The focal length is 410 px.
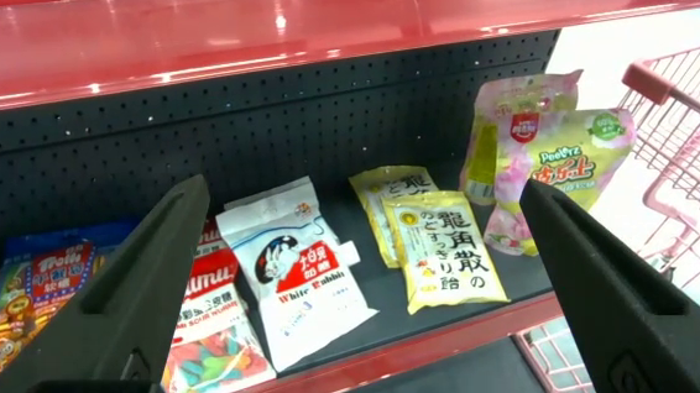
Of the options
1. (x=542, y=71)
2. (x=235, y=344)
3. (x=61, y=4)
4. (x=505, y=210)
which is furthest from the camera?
(x=542, y=71)

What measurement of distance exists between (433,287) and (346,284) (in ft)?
0.367

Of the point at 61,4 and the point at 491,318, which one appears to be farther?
the point at 491,318

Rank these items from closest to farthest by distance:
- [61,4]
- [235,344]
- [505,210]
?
[61,4] < [235,344] < [505,210]

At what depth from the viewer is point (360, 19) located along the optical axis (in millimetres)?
191

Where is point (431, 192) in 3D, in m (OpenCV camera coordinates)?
(0.127, -0.006, 0.641)

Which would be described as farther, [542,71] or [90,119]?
[542,71]

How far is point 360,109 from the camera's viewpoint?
2.007 ft

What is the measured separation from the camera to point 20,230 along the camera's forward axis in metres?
0.536

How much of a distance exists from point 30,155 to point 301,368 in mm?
420

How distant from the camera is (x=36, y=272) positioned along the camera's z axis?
19.74 inches

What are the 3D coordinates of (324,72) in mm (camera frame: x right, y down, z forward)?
(-34, -169, 558)

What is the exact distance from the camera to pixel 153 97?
497 mm

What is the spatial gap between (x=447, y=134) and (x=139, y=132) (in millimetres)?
474

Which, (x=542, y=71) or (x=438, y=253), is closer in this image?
(x=438, y=253)

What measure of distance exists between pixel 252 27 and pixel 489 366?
891 mm

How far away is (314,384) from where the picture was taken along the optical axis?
1.546ft

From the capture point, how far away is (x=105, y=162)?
52.5 cm

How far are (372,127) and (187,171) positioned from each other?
284 millimetres

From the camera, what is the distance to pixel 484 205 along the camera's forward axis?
64.3 cm

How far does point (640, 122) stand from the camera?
1.895 ft

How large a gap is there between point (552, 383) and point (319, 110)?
0.732 m

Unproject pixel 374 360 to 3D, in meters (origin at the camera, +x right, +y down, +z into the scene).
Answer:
(0.029, 0.199, 0.488)
